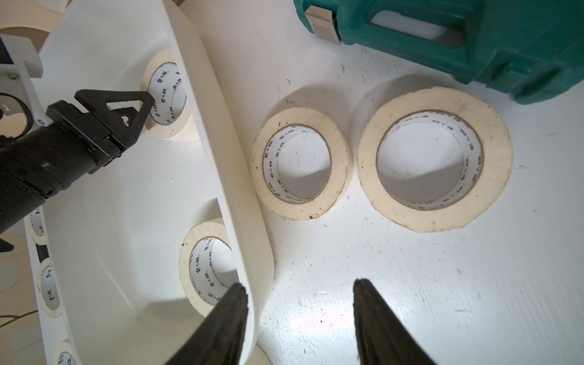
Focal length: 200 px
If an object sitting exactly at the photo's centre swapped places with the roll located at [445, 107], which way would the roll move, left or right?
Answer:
Left.
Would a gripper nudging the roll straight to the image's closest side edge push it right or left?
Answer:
Right.
